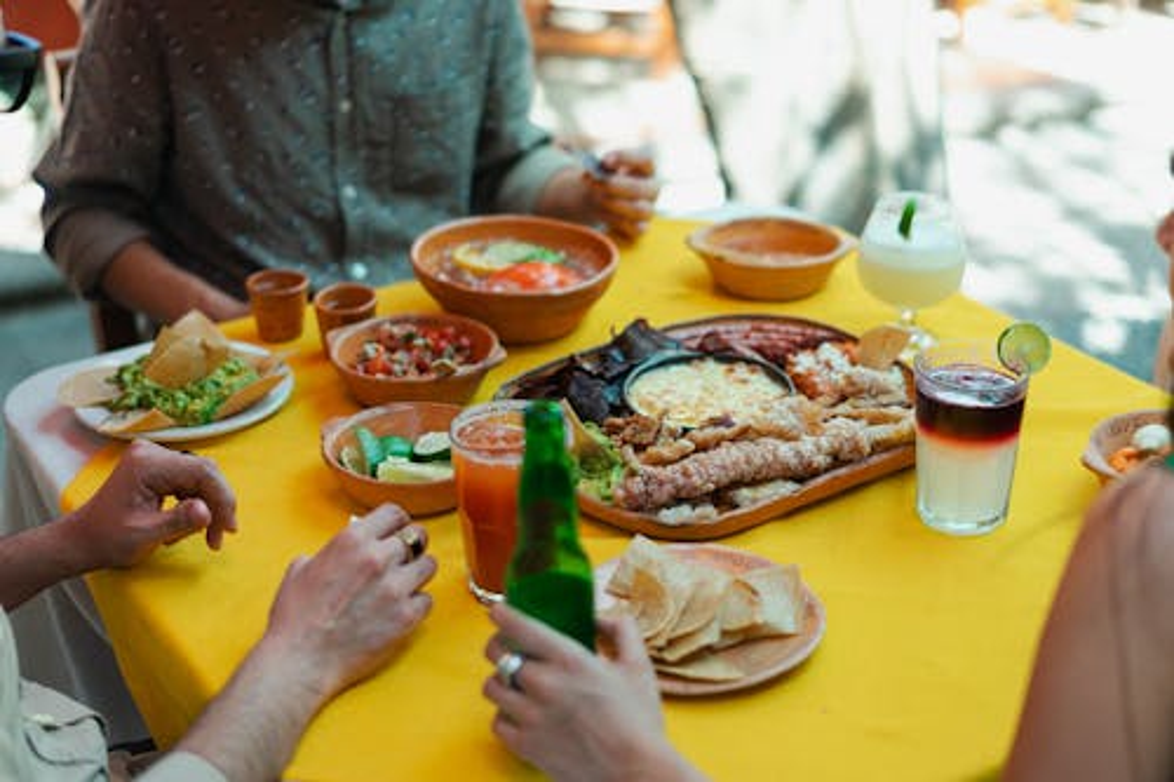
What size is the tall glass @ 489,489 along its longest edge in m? ~0.16m
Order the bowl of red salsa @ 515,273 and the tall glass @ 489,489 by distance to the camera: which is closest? The tall glass
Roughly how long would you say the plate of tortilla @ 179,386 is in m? ~0.22m
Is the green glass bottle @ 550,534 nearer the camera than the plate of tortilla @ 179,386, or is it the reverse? The green glass bottle
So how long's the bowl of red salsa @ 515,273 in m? ~0.21m
